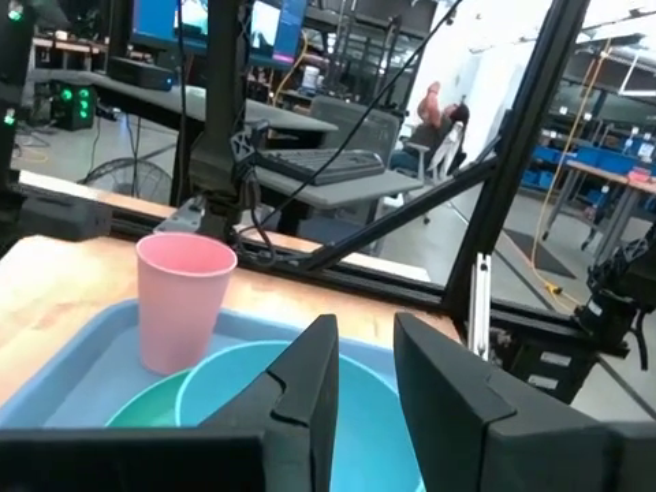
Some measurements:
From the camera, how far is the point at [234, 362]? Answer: 31.1 cm
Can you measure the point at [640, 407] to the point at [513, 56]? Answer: 378.7 cm
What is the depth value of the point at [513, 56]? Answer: 477.2 cm
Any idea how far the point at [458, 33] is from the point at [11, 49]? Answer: 534.9 cm
